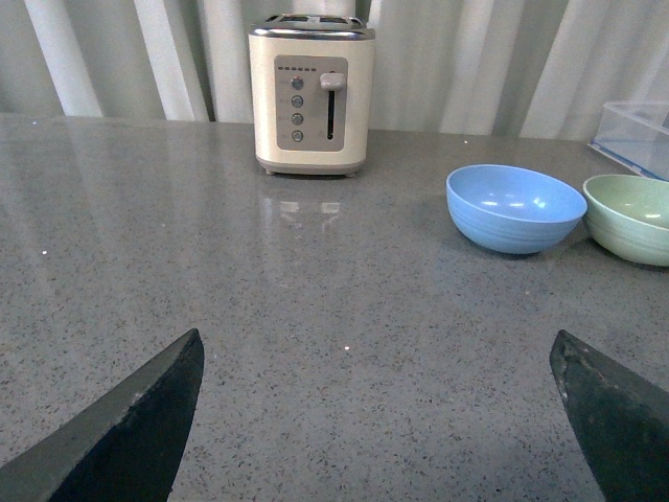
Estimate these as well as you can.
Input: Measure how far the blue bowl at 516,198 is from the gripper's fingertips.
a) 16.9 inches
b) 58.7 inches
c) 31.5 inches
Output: a)
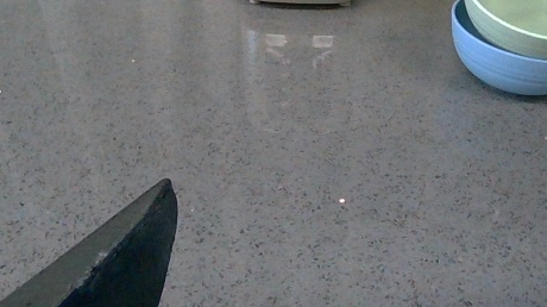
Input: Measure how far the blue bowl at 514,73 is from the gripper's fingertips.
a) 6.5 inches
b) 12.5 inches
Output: b)
